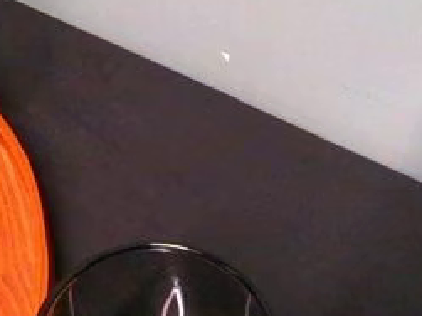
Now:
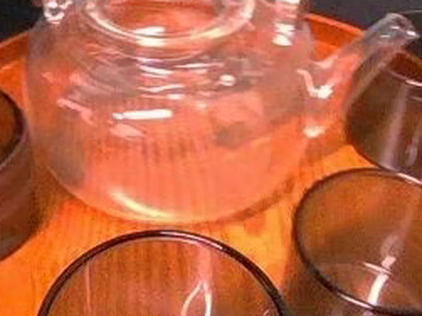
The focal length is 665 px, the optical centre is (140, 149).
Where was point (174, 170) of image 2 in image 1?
out of view
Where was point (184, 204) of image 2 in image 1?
out of view
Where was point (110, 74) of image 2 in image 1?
out of view
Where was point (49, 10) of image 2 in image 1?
out of view
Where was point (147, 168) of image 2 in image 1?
out of view
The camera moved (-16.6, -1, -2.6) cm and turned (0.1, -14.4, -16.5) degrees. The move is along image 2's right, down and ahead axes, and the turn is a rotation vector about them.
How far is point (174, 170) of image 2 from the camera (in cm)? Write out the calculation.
Same point in image 1: out of view, so can't triangulate
Depth by eye ≈ 28.5 cm
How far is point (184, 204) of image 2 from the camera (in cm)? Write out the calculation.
Same point in image 1: out of view, so can't triangulate
Depth by eye ≈ 29.5 cm
